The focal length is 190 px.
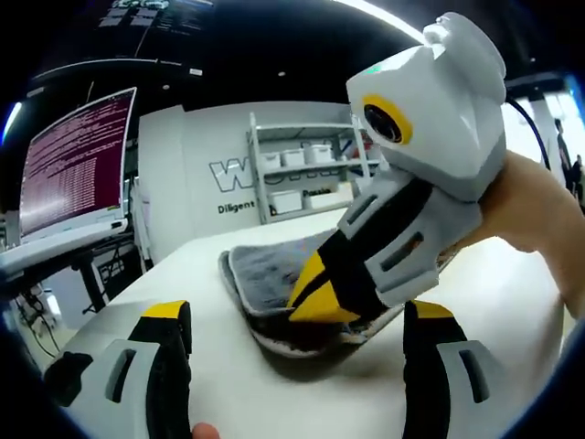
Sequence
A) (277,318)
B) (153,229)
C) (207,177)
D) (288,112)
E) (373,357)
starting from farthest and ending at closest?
1. (288,112)
2. (207,177)
3. (153,229)
4. (277,318)
5. (373,357)

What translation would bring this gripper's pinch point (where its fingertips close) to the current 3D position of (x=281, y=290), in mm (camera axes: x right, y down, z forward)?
(-15, 32, 91)

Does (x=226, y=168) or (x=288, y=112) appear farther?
(x=288, y=112)

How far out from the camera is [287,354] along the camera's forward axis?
0.348ft

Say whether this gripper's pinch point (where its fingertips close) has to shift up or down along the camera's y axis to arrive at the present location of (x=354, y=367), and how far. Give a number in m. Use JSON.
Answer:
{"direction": "down", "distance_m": 0.047}

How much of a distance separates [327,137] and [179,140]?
2.390 meters

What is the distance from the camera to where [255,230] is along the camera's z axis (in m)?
0.926

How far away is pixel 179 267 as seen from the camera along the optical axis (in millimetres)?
424

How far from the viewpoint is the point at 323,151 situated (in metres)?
2.456

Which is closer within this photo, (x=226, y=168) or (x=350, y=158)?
(x=226, y=168)

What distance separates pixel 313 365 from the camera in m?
0.107

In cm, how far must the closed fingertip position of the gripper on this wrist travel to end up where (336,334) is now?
4.4

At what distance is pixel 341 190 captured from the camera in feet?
9.063

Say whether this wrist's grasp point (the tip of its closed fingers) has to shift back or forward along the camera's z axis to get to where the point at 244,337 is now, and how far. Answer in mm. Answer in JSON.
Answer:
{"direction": "forward", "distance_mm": 24}

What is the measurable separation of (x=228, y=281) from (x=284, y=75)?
291.8 centimetres

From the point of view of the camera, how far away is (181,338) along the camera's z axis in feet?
0.209

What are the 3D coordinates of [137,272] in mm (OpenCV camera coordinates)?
(-1977, 654, 1745)

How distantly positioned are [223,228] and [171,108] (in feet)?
6.675

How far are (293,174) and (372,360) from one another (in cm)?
298.9

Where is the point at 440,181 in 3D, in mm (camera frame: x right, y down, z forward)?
(66, -17, 70)

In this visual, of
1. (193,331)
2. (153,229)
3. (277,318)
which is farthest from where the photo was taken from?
(153,229)

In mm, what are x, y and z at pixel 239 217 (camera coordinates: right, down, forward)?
(-828, -34, 2724)

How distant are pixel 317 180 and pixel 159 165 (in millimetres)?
2449

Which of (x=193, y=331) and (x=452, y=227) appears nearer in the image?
(x=452, y=227)

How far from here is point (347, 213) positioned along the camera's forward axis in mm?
132

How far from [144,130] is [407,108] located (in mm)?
3203

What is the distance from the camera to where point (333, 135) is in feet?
10.026
